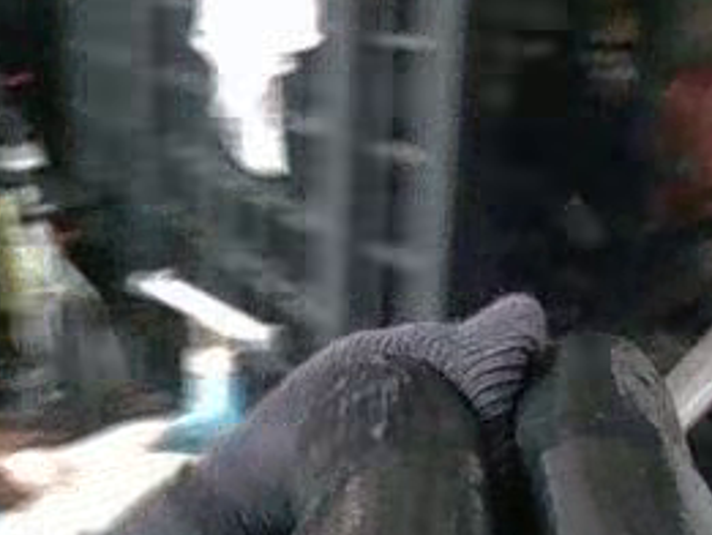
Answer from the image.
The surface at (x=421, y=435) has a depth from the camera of 77 millimetres.
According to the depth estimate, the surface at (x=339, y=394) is 87 millimetres from the camera.
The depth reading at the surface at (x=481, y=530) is 69 millimetres.
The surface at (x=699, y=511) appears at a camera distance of 69 millimetres.
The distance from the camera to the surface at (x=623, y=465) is 71 millimetres.
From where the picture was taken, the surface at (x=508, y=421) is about 83 millimetres away.
